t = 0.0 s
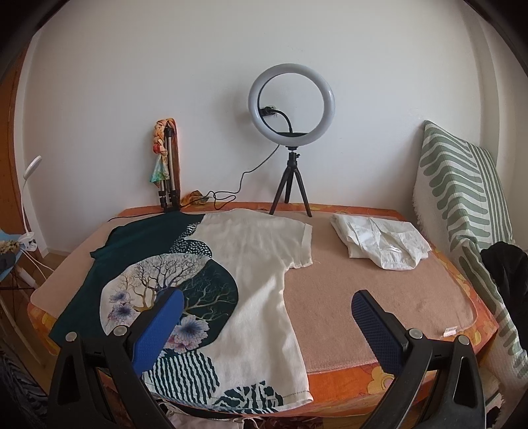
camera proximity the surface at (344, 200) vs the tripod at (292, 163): tripod at (292, 163)
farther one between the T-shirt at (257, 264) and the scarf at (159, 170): scarf
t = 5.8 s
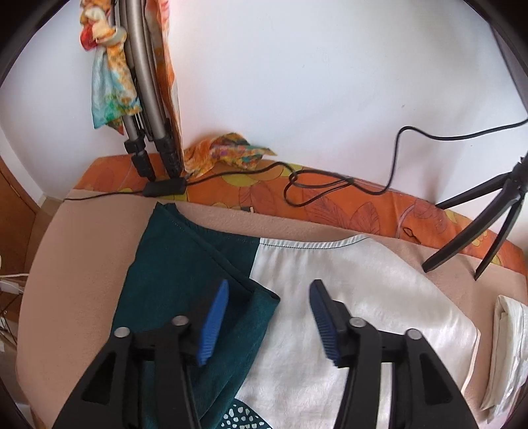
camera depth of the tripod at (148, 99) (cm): 14.5
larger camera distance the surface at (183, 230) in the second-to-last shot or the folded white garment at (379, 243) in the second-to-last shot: surface at (183, 230) in the second-to-last shot
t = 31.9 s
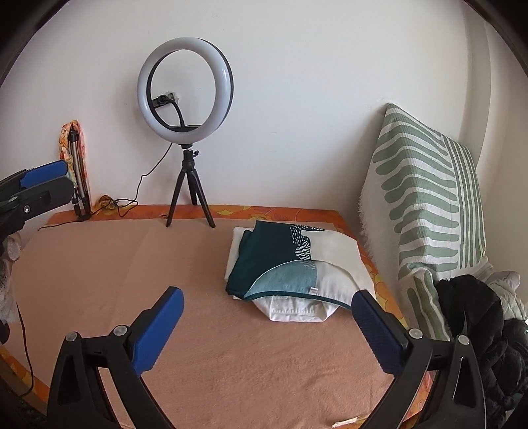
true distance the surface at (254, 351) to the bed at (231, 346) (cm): 3.6
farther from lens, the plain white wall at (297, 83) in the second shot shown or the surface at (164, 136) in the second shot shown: surface at (164, 136) in the second shot shown
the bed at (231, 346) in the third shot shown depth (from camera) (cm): 27.0
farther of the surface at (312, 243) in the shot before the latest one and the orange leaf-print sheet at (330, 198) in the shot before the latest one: orange leaf-print sheet at (330, 198) in the shot before the latest one
